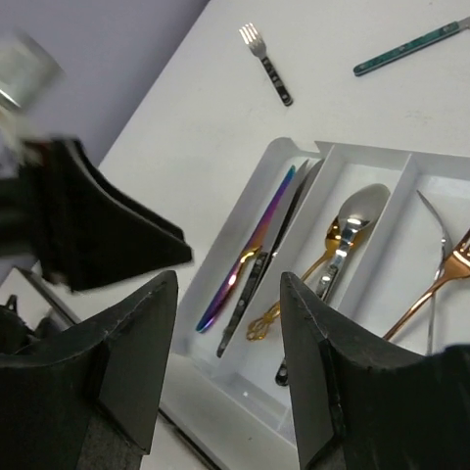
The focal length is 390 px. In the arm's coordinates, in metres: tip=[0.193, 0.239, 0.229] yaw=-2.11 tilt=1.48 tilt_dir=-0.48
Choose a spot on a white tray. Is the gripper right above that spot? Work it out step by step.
White tray: pixel (391, 269)
Spot straight below the gripper: (386, 385)
Gap right in the image ≈ 0.023 m
Gap up in the image ≈ 0.093 m
Image right, in the arm's axes = (cos(yaw), sin(yaw)) = (cos(-2.11), sin(-2.11)) = (-0.513, -0.858)
Image up, in the arm's axes = (-sin(yaw), cos(yaw)) = (0.858, -0.513)
Move = gap right * image right + gap up * image up = 0.023 * (-0.513, -0.858) + 0.093 * (0.858, -0.513) = (0.068, -0.067) m
New position = tip + move = (0.193, 0.239) + (0.068, -0.067) = (0.261, 0.172) m
Distance to move = sqrt(0.068^2 + (-0.067)^2) = 0.095 m
Lined up (within 0.02 m)? 0.095 >= 0.02, so no
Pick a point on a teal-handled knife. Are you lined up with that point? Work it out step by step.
Teal-handled knife: pixel (427, 38)
Spot straight below the gripper: (386, 385)
Gap right in the image ≈ 0.120 m
Gap up in the image ≈ 0.351 m
Image right, in the arm's axes = (cos(yaw), sin(yaw)) = (cos(-2.11), sin(-2.11)) = (-0.513, -0.858)
Image up, in the arm's axes = (-sin(yaw), cos(yaw)) = (0.858, -0.513)
Move = gap right * image right + gap up * image up = 0.120 * (-0.513, -0.858) + 0.351 * (0.858, -0.513) = (0.240, -0.283) m
New position = tip + move = (0.193, 0.239) + (0.240, -0.283) = (0.433, -0.044) m
Distance to move = sqrt(0.240^2 + (-0.283)^2) = 0.371 m
Lined up (within 0.02 m)? 0.371 >= 0.02, so no
